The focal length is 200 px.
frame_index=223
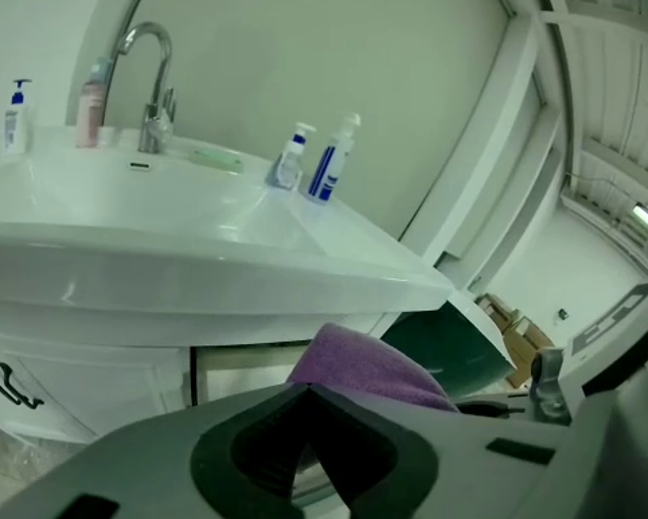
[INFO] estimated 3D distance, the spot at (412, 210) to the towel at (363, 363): 126.7 centimetres
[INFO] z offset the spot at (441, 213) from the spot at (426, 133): 19.3 centimetres
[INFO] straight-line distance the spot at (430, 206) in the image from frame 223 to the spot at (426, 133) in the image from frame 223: 42.5 centimetres
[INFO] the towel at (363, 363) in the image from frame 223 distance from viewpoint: 13.7 centimetres
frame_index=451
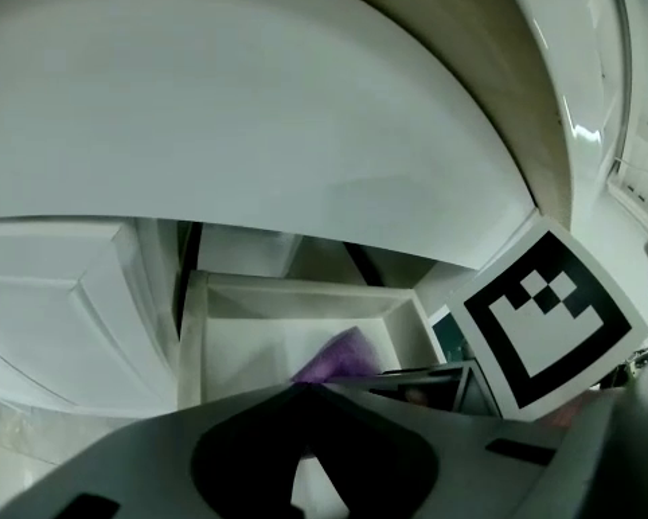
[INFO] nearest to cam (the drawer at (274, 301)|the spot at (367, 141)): the spot at (367, 141)
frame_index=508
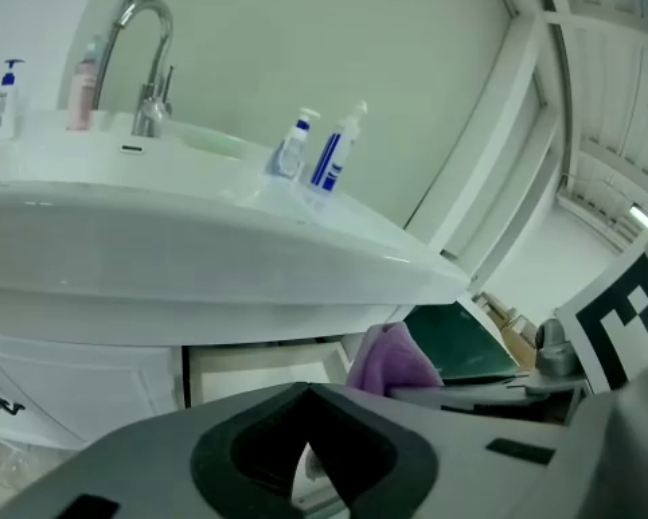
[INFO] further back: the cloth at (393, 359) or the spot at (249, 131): the spot at (249, 131)
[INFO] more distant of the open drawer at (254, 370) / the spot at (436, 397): the open drawer at (254, 370)
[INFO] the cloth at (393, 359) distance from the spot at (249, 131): 74.3 centimetres
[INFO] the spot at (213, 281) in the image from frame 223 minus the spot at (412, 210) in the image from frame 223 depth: -111.7 centimetres
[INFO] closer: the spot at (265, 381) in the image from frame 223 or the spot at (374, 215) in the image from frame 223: the spot at (265, 381) in the image from frame 223
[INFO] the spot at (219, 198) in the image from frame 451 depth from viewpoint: 6.7 centimetres
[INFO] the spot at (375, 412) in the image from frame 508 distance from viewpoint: 6.8 centimetres
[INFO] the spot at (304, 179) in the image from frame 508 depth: 50.6 centimetres
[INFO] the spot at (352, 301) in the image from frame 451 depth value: 21.1 centimetres
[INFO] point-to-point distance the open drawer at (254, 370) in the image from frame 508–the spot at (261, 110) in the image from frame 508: 73.6 centimetres
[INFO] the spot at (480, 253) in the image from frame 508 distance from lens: 171.6 centimetres
